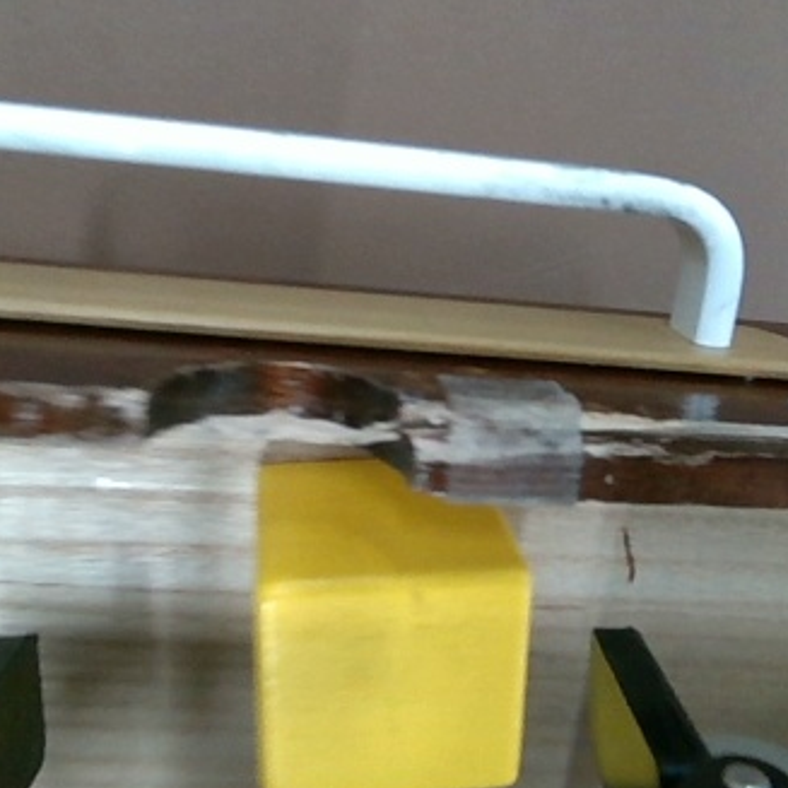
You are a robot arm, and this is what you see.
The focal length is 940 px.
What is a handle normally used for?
It is used for gripping something so it can be pulled, opened or carried.

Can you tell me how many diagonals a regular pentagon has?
Five diagonals

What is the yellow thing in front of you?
It is a yellow block.

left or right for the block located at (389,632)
right

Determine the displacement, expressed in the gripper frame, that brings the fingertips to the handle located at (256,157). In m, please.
left 0.010 m; up 0.085 m; forward 0.004 m

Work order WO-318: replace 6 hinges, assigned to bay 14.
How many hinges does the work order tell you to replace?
The work order says to replace 6 hinges.

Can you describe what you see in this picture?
A yellow block sits on a pale, wood-grained surface near a worn brown edge patched with clear tape, with a white bar handle on a tan strip behind it and dark gripper parts at the lower corners.

